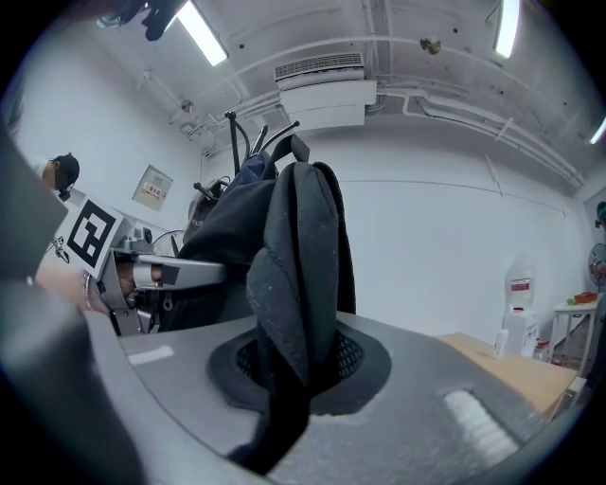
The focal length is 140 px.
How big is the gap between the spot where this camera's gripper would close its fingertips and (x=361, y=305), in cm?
111.3

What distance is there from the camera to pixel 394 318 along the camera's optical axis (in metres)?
0.90

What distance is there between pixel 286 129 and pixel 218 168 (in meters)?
2.18

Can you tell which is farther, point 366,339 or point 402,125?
point 402,125

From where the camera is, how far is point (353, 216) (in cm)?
121.1

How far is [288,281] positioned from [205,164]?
304.1 centimetres

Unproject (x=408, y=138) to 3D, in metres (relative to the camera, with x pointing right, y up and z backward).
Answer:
(1.204, 1.129, -1.215)

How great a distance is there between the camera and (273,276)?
0.234 feet

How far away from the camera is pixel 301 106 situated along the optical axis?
1.19m

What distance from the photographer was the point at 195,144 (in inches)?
74.05

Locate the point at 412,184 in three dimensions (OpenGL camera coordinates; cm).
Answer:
(102.9, 50.3, -110.8)

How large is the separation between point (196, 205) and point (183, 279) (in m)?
0.43

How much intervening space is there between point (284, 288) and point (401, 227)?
129.7 cm

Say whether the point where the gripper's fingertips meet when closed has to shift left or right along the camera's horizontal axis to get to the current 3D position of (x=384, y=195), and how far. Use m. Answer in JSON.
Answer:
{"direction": "right", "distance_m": 0.751}

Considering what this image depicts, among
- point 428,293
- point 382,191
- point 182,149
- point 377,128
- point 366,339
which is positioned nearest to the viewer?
point 366,339

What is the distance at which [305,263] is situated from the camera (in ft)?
0.25

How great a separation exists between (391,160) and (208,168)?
2752mm

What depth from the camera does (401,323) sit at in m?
0.87

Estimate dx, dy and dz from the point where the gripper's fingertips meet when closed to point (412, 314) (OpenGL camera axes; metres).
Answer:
(0.841, -0.537, -0.749)

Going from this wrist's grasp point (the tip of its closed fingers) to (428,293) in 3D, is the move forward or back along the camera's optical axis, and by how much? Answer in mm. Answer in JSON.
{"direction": "forward", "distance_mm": 750}

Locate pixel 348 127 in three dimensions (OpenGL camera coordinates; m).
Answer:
(0.572, 1.375, -1.479)

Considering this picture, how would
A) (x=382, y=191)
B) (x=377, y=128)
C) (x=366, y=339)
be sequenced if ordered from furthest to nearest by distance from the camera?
(x=377, y=128) > (x=382, y=191) > (x=366, y=339)

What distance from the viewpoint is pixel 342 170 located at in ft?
4.48

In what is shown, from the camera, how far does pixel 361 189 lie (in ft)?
4.11

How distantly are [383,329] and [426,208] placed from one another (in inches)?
57.00

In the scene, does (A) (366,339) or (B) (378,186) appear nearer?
(A) (366,339)

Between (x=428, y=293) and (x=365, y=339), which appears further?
(x=428, y=293)
